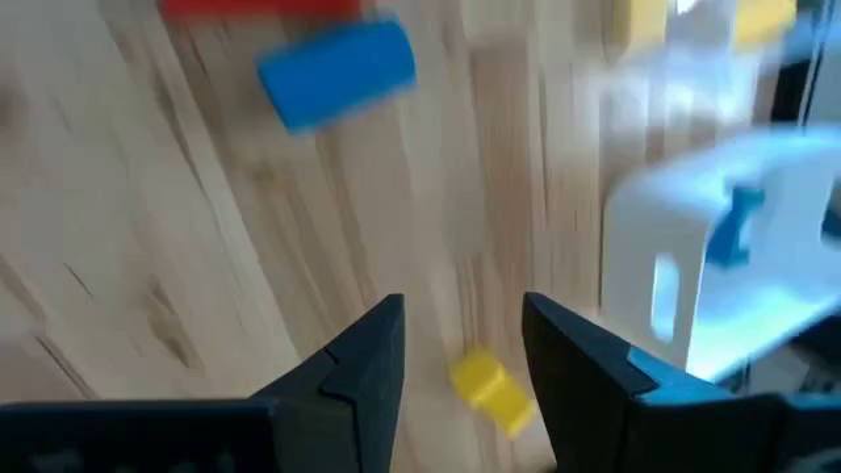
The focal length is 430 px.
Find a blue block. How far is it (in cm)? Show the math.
Location: (334, 72)
Edge pixels: (270, 100), (409, 45)
Size in pixels = sqrt((409 - 270)**2 + (100 - 45)**2) = 149 px
True size ~ 6.3 cm
Distance from the camera = focal length * true size / size in pixels = 430 * 6.3 / 149 = 18.2 cm
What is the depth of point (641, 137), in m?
0.296
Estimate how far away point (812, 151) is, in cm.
29.1
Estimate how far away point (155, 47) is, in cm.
16.7
